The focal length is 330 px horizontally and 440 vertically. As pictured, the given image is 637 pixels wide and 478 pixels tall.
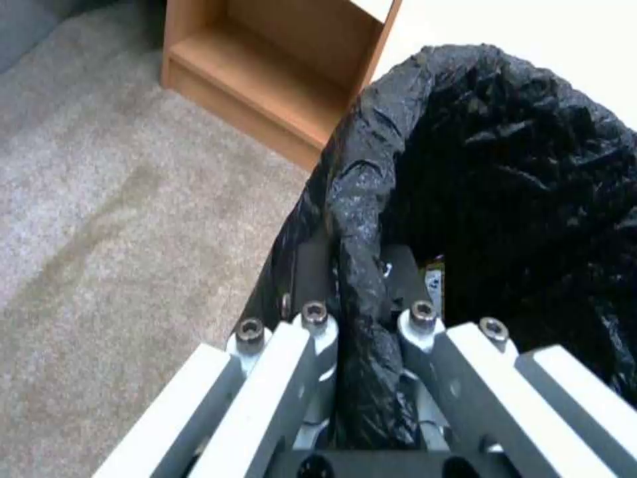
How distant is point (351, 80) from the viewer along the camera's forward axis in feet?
2.980

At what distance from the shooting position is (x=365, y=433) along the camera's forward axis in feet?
0.280

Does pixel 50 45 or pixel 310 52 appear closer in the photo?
pixel 50 45

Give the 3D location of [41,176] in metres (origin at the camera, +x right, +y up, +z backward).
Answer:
(-0.388, 0.066, -0.449)

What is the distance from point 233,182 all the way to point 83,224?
0.793ft

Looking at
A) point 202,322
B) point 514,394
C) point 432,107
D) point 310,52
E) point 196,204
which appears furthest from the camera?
point 310,52

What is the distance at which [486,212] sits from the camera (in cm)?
23.3

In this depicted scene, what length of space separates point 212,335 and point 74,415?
15.1 centimetres

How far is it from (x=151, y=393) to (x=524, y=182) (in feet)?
1.264

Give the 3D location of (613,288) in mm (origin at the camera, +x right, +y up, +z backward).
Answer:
(189, -24, -207)

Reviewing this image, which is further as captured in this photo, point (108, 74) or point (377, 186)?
point (108, 74)

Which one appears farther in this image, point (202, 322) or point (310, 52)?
point (310, 52)

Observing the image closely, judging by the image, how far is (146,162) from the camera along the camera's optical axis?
0.544 m

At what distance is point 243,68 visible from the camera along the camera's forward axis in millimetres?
732

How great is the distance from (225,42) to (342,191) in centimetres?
76.7

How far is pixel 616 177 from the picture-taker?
0.192 metres

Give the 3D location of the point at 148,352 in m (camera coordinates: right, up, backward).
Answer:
(-0.200, -0.100, -0.378)

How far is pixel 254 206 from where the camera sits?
23.27 inches

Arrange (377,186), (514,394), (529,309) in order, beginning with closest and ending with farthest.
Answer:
(514,394) < (377,186) < (529,309)

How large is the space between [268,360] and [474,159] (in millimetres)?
180

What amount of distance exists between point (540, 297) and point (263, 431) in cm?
24.8

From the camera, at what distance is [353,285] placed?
3.83 inches

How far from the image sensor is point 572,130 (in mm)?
188
